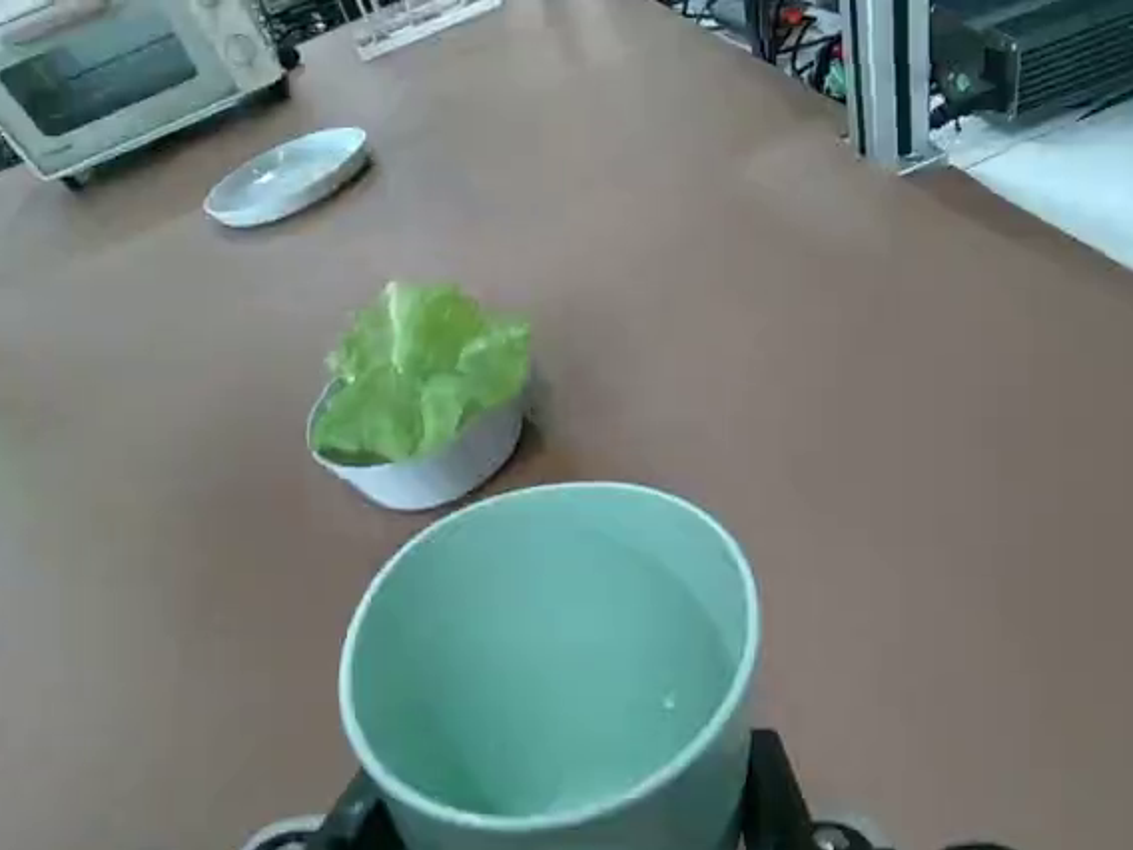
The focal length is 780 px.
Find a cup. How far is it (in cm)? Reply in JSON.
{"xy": [543, 677], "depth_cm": 16.4}
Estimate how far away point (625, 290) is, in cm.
51.0
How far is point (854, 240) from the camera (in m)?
0.477
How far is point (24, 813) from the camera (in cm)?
35.0
